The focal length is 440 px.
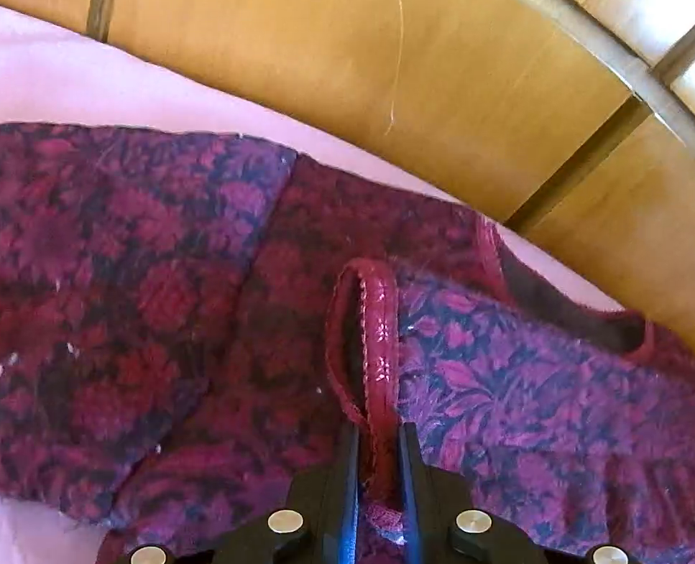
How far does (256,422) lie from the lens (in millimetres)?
125

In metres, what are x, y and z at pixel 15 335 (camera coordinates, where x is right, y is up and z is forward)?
(-0.097, -0.012, 0.102)

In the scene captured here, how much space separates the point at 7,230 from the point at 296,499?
0.13m

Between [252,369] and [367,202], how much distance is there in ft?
0.34

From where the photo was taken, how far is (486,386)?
0.16m

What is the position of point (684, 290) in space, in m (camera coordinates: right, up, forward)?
(0.372, 0.001, 0.389)

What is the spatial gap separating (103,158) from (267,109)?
5.28 inches

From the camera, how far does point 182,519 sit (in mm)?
98

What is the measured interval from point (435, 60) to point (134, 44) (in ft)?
0.77

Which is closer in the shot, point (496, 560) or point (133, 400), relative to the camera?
point (496, 560)

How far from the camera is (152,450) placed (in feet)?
0.36

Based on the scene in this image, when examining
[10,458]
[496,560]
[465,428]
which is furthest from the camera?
[465,428]

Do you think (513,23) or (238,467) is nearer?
(238,467)

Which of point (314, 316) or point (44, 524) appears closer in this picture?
point (44, 524)

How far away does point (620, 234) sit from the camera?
360 millimetres

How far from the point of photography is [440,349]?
0.15 meters

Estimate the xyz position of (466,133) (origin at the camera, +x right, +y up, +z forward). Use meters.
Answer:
(0.091, 0.118, 0.325)

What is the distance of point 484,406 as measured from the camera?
0.513 feet

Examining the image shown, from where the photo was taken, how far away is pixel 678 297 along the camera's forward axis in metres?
0.40

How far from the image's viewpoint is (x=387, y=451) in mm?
114

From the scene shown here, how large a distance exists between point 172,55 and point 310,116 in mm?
126

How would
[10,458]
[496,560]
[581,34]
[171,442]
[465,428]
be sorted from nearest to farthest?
[496,560], [10,458], [171,442], [465,428], [581,34]
